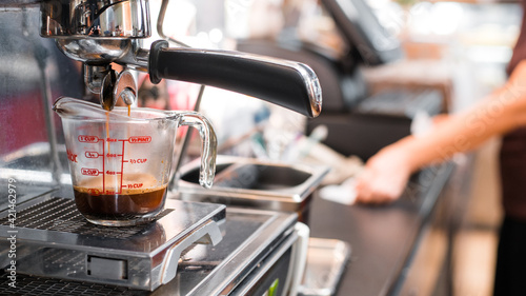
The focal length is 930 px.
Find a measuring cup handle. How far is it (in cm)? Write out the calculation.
Location: (205, 144)
Endpoints: (195, 112), (210, 186)
Size in the image = sqrt((210 - 195)**2 + (186 - 112)**2) = 76 px
Real size ~ 5.9 cm
Distance = focal length * real size / size in the image = 930 * 5.9 / 76 = 72.2 cm
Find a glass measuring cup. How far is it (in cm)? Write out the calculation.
Location: (126, 158)
Endpoints: (69, 160), (215, 154)
Size in the image = sqrt((215 - 69)**2 + (160 - 154)**2) = 146 px
Real size ~ 10.8 cm
Distance = focal length * real size / size in the image = 930 * 10.8 / 146 = 68.8 cm
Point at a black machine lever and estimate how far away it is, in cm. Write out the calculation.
Location: (239, 74)
Endpoints: (150, 55), (319, 93)
Size in the image = sqrt((319 - 150)**2 + (93 - 55)**2) = 173 px
Real size ~ 12.4 cm
Distance = focal length * real size / size in the image = 930 * 12.4 / 173 = 66.7 cm
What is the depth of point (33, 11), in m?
0.765
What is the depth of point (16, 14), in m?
0.748
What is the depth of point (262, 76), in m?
0.661
